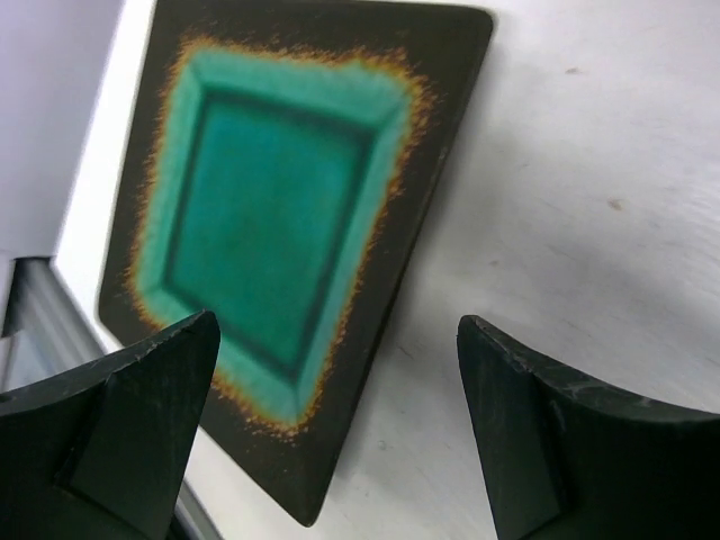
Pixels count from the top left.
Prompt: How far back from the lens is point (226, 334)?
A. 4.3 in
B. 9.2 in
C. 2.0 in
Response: B. 9.2 in

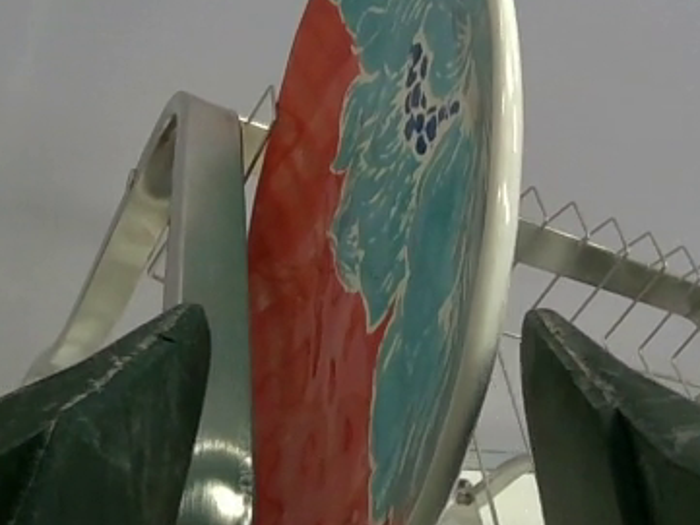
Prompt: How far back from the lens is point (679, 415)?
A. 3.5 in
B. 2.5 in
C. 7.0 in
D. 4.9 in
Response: A. 3.5 in

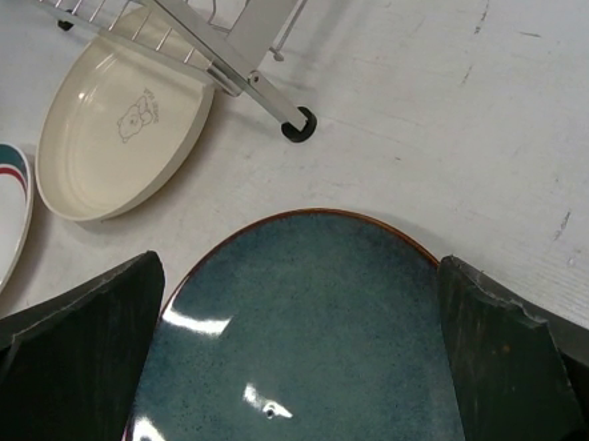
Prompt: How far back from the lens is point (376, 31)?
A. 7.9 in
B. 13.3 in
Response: B. 13.3 in

